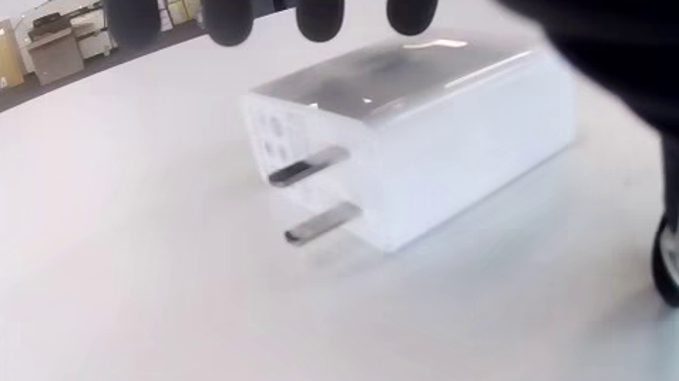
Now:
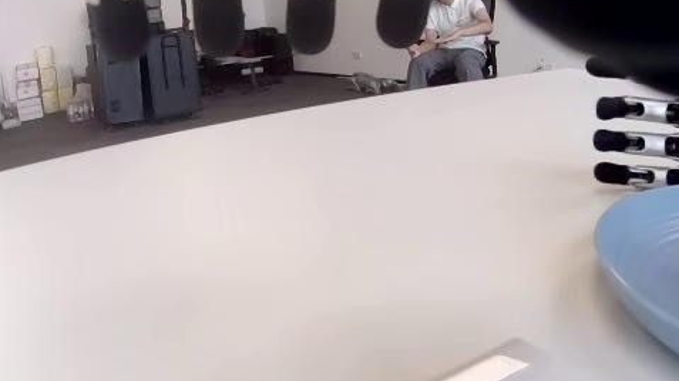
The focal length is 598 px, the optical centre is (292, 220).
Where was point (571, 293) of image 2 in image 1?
out of view
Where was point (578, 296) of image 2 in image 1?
out of view
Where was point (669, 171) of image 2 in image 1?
out of view
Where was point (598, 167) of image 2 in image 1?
out of view
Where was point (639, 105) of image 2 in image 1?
out of view
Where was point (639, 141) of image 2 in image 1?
out of view
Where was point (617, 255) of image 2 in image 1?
out of view
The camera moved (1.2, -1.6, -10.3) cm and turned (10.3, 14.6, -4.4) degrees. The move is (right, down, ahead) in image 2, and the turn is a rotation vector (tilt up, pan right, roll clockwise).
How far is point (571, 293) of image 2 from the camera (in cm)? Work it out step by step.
Same point in image 1: out of view, so can't triangulate
Estimated depth ≈ 21.7 cm
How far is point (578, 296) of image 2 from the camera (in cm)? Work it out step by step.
Same point in image 1: out of view, so can't triangulate
Estimated depth ≈ 21.5 cm
